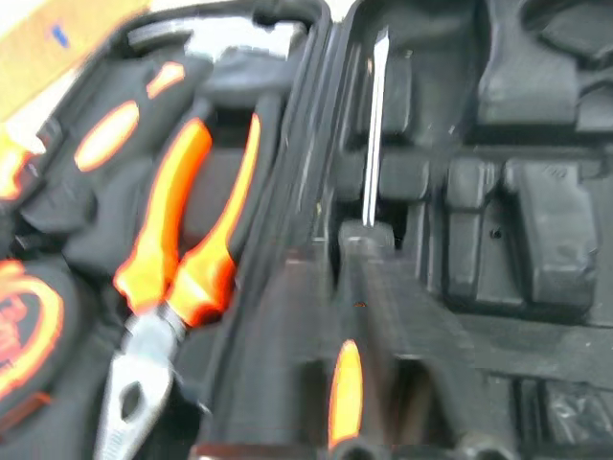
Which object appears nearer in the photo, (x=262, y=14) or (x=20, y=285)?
(x=20, y=285)

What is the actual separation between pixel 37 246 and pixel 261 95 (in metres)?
0.12

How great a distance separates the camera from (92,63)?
0.21 m

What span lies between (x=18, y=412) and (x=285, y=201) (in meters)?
0.11

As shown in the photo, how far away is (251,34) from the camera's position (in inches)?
7.86

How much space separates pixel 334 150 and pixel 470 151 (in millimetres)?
55

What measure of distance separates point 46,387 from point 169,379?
4.5 centimetres

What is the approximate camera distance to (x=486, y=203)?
0.12 m

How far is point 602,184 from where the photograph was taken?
0.14 metres

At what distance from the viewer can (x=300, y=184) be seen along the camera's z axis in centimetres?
13.7

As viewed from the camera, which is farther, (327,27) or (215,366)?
(327,27)

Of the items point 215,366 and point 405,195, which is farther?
point 405,195

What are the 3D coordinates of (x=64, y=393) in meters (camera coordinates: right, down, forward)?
(-0.081, 0.055, 0.124)

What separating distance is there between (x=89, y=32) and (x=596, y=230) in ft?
1.05

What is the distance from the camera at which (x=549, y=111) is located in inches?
5.45

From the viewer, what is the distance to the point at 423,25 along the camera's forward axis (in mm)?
182

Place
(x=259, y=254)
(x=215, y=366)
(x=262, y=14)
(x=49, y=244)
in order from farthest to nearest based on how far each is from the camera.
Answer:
(x=262, y=14) > (x=49, y=244) > (x=259, y=254) > (x=215, y=366)

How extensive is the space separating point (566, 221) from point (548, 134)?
1.75 inches

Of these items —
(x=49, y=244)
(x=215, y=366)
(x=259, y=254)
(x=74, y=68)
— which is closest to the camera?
(x=215, y=366)

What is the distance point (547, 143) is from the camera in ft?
0.47

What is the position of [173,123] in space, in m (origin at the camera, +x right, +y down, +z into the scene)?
(-0.063, -0.051, 0.179)

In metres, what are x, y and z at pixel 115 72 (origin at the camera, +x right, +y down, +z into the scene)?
(-0.112, -0.093, 0.219)

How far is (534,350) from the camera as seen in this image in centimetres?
10.4
